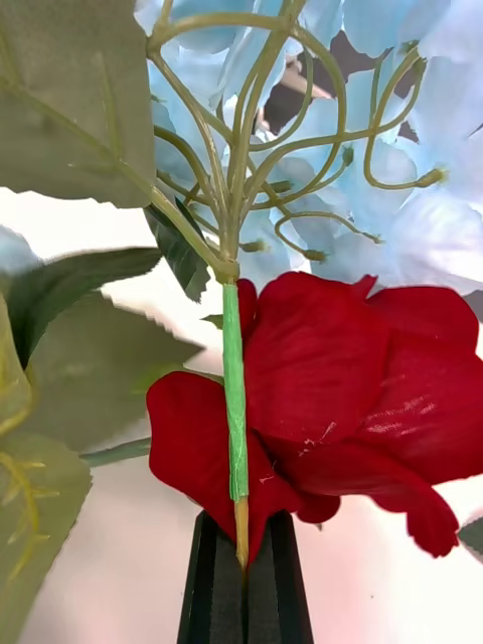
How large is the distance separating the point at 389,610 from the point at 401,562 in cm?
1.9

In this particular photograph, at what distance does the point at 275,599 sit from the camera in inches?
2.89

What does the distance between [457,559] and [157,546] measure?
134 mm

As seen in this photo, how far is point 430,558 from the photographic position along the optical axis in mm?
176

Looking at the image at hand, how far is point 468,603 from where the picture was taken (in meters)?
0.168

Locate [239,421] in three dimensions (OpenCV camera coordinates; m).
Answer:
(0.001, 0.022, 0.087)

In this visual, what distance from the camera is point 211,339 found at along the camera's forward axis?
0.220m

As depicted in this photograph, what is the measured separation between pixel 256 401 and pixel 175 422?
0.79 inches

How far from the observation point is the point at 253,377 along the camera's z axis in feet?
0.301

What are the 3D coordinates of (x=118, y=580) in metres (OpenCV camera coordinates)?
(-0.046, 0.100, 0.153)

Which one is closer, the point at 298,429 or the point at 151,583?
the point at 298,429

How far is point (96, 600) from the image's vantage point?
0.486 feet

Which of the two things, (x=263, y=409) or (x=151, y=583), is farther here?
(x=151, y=583)

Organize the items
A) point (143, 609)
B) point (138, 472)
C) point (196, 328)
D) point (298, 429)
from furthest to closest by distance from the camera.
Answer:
point (196, 328) → point (138, 472) → point (143, 609) → point (298, 429)

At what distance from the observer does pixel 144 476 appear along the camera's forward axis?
176mm

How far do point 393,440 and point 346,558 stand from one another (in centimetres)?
11.4

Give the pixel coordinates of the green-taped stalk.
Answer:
(233, 388)

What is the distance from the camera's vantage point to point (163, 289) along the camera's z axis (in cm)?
23.2
